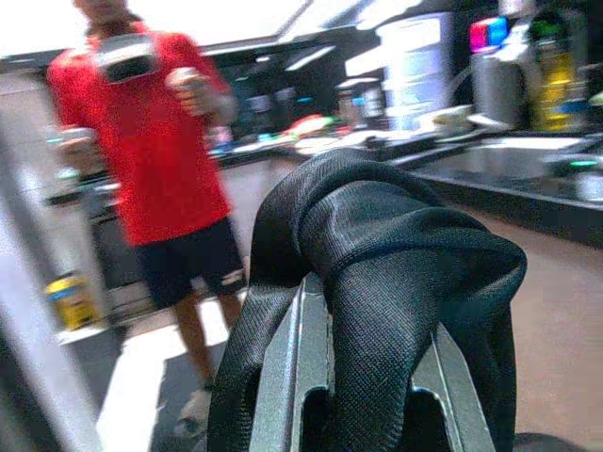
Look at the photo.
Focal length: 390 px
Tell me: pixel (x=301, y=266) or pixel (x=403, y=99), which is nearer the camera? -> Pixel (x=301, y=266).
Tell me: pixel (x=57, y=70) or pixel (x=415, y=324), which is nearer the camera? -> Pixel (x=415, y=324).
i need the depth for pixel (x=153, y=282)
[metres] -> Around 1.095 m.
